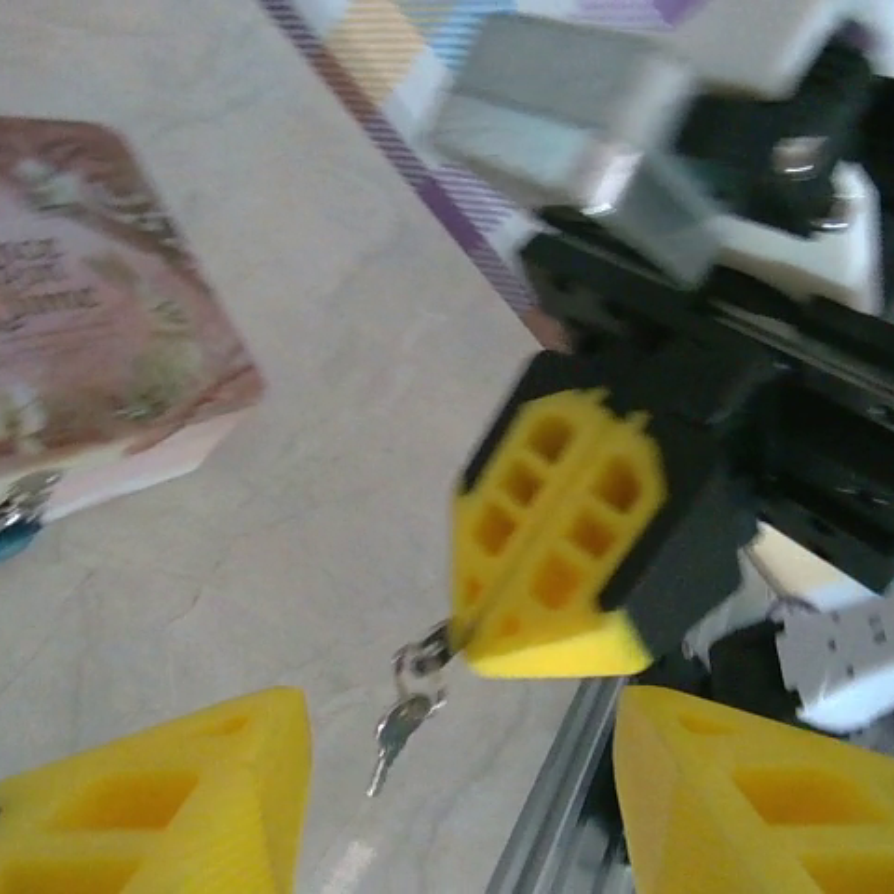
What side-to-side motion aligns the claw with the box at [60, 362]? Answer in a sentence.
In the left-right direction, the box at [60, 362] is displaced from the claw by 171 millimetres left.
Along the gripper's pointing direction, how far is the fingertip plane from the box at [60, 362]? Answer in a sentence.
The approach depth from the fingertips to the box at [60, 362] is about 230 millimetres.
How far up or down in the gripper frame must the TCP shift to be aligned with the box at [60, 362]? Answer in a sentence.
In the end effector's frame, the vertical correction needed to align with the box at [60, 362] is 31 millimetres down.
